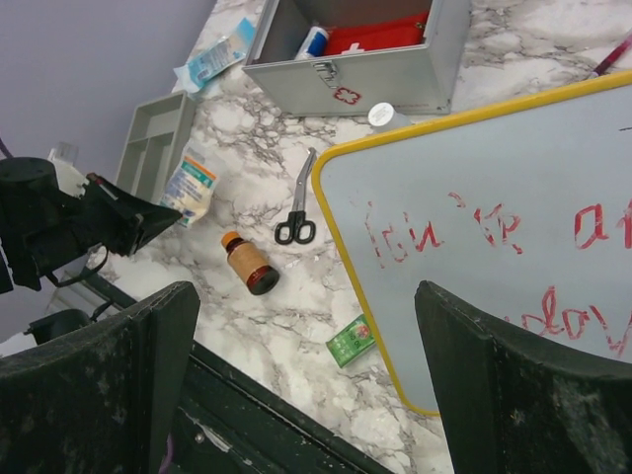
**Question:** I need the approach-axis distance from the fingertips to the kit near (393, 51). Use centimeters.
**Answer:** The kit near (393, 51) lies ahead of the gripper tips, along the gripper axis, by 32.9cm.

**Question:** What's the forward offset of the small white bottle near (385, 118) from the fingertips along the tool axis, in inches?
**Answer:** Along the gripper's pointing direction, the small white bottle near (385, 118) lies ahead of the fingertips by 10.9in.

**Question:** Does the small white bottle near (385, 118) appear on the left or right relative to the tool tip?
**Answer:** Relative to my fingers, the small white bottle near (385, 118) is on my right.

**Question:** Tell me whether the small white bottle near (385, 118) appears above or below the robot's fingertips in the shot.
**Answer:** The small white bottle near (385, 118) appears above the robot's fingertips in the shot.

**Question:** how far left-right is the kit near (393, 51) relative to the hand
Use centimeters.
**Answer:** The left-right offset of the kit near (393, 51) with respect to the end effector is 8.6cm to the right.

